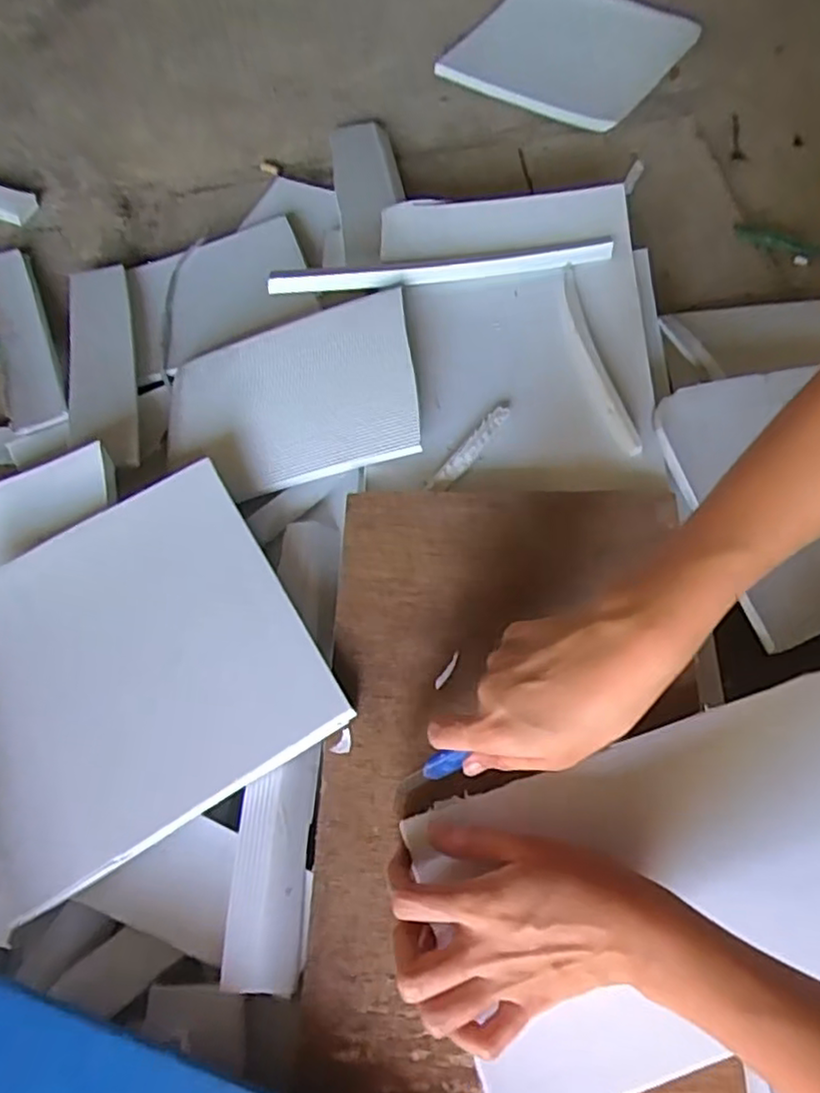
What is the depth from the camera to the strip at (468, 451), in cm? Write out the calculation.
Opposite edges: (510, 404), (433, 490)
Physical span across the view ≈ 8.5 cm
Span in the image = √((510 − 433)² + (490 − 404)²) = 115 px
Focal length ≈ 670 px
Distance from the camera = focal length × physical span / span in the image = 670 × 8.5 / 115 = 49.5 cm
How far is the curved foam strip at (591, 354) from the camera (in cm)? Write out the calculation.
Opposite edges: (562, 276), (633, 457)
Physical span across the view ≈ 15.0 cm
Span in the image = √((633 − 562)² + (457 − 276)²) = 194 px
Distance from the camera = focal length × physical span / span in the image = 670 × 15.0 / 194 = 51.8 cm
